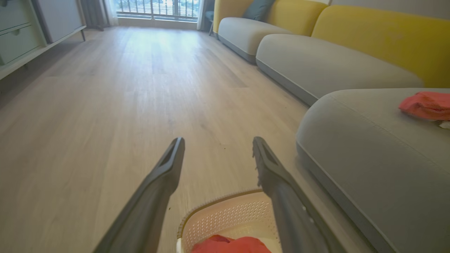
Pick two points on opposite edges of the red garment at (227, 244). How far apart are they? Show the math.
Real size ≈ 17.4 cm
Opposite edges: (196, 244), (263, 244)
Size in pixels = 263 − 196 = 67 px
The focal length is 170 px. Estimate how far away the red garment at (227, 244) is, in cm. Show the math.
Distance from the camera = focal length × real size / size in pixels = 170 × 17.4 / 67 = 44.1 cm
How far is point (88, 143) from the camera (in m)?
0.756
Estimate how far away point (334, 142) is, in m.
0.561
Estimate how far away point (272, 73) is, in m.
1.554
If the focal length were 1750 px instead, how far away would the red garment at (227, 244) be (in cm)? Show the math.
Distance from the camera = focal length × real size / size in pixels = 1750 × 17.4 / 67 = 454.5 cm
